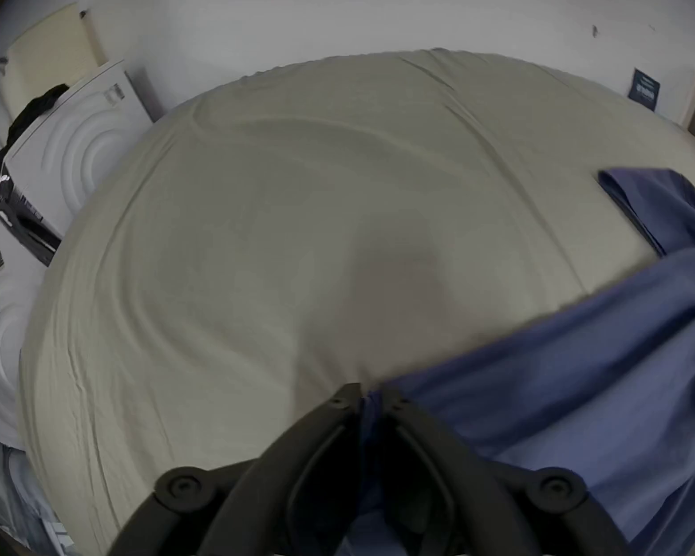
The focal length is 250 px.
For point <387, 135> and point <217, 377>, whose distance to the camera is larger? Tell me briefly. Point <387, 135>.
Roughly how far is point <446, 185> from point <217, 377> in the actual scene? (Unit: inches) Tell me briefly. Around 7.4in.
depth of point <309, 360>
(Unit: inches) Tell me briefly. Somewhere near 4.6in.
What is the distance between point <387, 135> and point <397, 314>, measured point to point? (Unit: inches) Tell me briefly. That's roughly 6.7in.
From the camera's point of view, is point <507, 97> or point <473, 402> farther away? Tell me briefly. Point <507, 97> is further away.
does the camera sit more than 2.7in from point <397, 314> Yes.
camera to point <446, 185> distance pls
(Unit: inches) Tell me briefly. Close to 6.2in.
Calculate the distance from point <507, 97> to point <473, 402>. (Unit: inches) Tell me briefly. Roughly 14.5in in a straight line.
